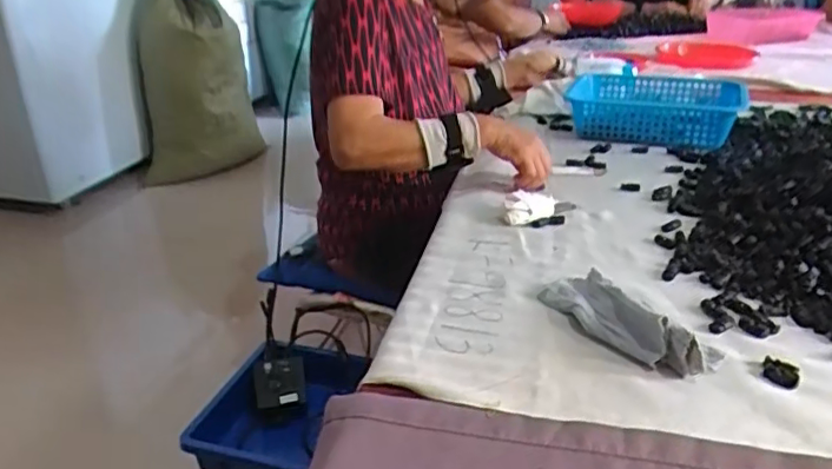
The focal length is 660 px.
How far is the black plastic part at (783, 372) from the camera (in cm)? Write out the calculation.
Edges: (761, 365), (799, 380)
Real span ≈ 3.6 cm
Apparent span = √((799 - 761)² + (380 - 365)²) = 41 px
Depth = focal length · real span / apparent span = 660 · 3.6 / 41 = 58.0 cm
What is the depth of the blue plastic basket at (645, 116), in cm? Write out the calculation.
Edges: (564, 94), (747, 107)
Real span ≈ 33.7 cm
Apparent span = √((747 - 564)² + (107 - 94)²) = 183 px
Depth = focal length · real span / apparent span = 660 · 33.7 / 183 = 121.5 cm
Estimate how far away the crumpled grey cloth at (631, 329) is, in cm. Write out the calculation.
Edges: (558, 279), (705, 372)
Real span ≈ 16.8 cm
Apparent span = √((705 - 558)² + (372 - 279)²) = 174 px
Depth = focal length · real span / apparent span = 660 · 16.8 / 174 = 63.7 cm
